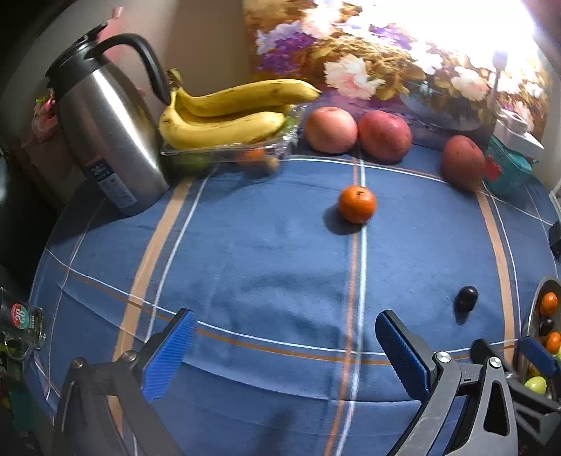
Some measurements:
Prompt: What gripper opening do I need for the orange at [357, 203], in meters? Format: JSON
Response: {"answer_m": 0.04}

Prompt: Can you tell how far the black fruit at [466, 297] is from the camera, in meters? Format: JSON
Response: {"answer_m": 0.15}

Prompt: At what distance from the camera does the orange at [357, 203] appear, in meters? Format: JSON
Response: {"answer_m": 0.20}

